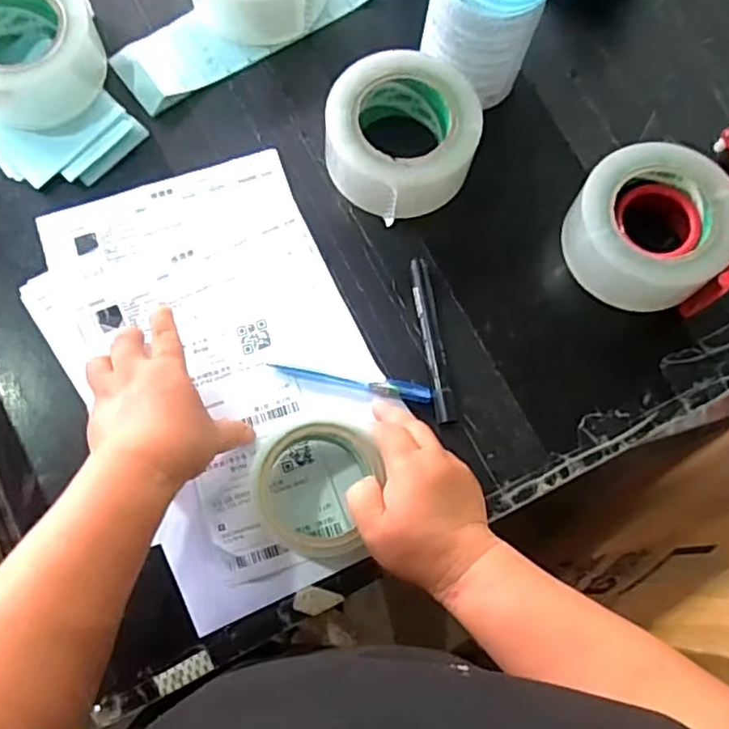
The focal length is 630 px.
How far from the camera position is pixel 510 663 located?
359 mm

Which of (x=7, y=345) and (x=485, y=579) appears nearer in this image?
(x=485, y=579)

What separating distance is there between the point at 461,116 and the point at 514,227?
102mm

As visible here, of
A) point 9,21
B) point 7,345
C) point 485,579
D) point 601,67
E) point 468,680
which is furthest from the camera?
point 601,67

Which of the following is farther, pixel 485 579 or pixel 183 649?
pixel 183 649

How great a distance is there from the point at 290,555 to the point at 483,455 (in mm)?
171

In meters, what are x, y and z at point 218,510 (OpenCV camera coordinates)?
(-0.113, 0.115, 0.467)

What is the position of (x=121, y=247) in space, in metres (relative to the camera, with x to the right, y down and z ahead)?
(-0.206, -0.096, 0.531)

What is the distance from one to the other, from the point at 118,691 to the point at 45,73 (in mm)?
509

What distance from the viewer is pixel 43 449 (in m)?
0.480

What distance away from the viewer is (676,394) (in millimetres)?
533

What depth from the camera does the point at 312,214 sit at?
1.821ft

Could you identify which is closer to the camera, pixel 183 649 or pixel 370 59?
pixel 183 649

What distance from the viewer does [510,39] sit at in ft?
1.736

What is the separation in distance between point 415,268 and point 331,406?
137mm

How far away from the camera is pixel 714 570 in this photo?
57.9 centimetres

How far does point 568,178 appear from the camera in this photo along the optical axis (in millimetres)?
586

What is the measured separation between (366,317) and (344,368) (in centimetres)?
4.9

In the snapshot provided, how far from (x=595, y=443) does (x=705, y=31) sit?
1.385 ft

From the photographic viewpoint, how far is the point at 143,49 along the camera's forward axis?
0.602 m

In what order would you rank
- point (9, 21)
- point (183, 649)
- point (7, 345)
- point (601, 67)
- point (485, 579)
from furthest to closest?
point (601, 67)
point (9, 21)
point (7, 345)
point (183, 649)
point (485, 579)

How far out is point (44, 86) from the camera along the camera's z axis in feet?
1.804

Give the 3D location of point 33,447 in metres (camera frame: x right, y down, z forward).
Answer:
(-0.265, 0.068, 0.481)
